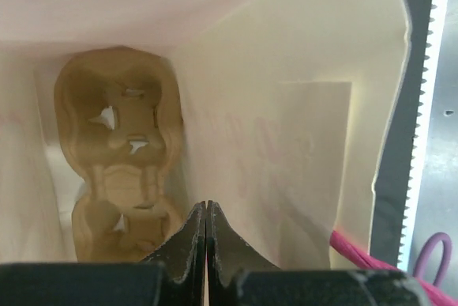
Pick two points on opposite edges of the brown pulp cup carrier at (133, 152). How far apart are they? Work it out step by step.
True span ≈ 6.1 cm
Edges: (68, 161), (181, 147)
Span in the image = √((181 − 68)² + (161 − 147)²) = 114 px
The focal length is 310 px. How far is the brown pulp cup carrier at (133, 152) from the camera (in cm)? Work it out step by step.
Distance from the camera = focal length × true span ÷ span in the image = 310 × 6.1 ÷ 114 = 16.6 cm
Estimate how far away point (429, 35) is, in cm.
28.7
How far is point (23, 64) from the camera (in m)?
0.164
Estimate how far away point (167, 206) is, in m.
0.176
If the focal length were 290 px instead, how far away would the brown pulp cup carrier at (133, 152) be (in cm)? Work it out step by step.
Distance from the camera = focal length × true span ÷ span in the image = 290 × 6.1 ÷ 114 = 15.5 cm
